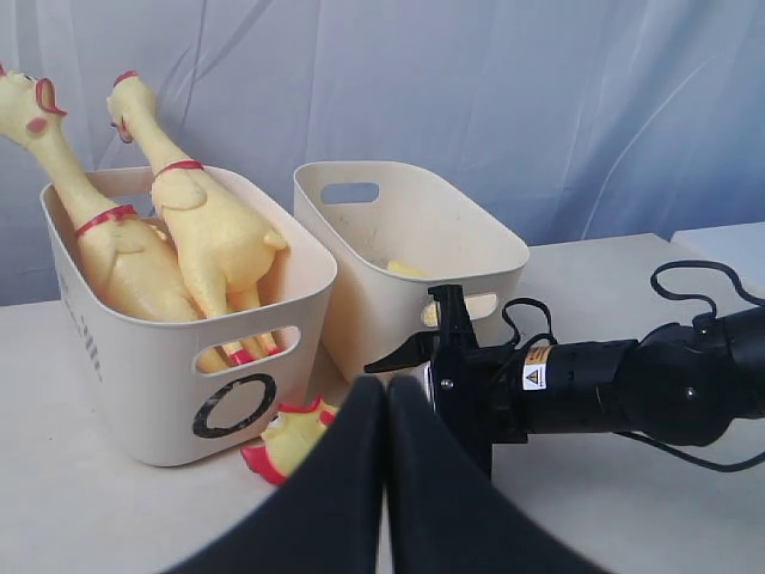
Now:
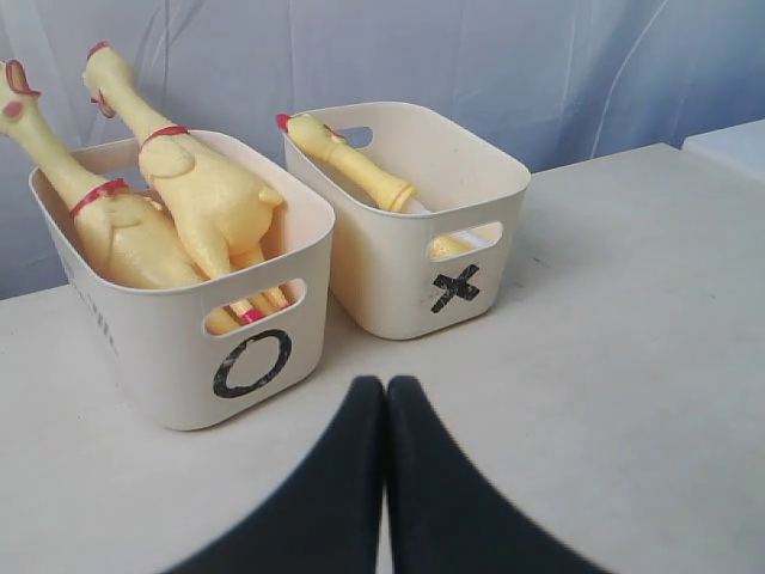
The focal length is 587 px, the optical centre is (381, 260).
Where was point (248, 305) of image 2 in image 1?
[238, 346]
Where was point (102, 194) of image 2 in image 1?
[110, 218]
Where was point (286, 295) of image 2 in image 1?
[277, 342]
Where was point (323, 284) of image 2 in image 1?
[315, 335]
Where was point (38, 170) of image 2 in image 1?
[51, 186]
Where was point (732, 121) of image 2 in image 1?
[720, 220]
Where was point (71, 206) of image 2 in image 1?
[78, 225]
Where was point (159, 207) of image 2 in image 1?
[164, 237]
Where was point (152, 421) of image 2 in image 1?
[124, 452]
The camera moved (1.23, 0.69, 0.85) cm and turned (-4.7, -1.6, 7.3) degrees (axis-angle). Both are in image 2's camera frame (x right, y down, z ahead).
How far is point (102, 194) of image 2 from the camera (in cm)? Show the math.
Match in image 1: (110, 218)
Lens distortion: small
Corrected for the turn = (110, 218) rotated by (4.7, 1.6, -7.3) degrees = (122, 204)
Disparity in x = 122 - 102 = 20 px
Pixels from centre = 122 - 381 = -259 px
Depth = (focal length · move right - pixels from centre · move ahead) / disparity = (587 · 1.23 - (-259) · 0.85) / 20 = (722.01 - (-220.15)) / 20 = 942.16 / 20 = 47.1 cm
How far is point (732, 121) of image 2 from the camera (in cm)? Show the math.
Match in image 1: (720, 220)
Lens distortion: small
Corrected for the turn = (720, 220) rotated by (4.7, 1.6, -7.3) degrees = (735, 125)
Disparity in y = 125 - 121 = 4 px, too small to triangulate
Depth by eye ≈ 124.0 cm
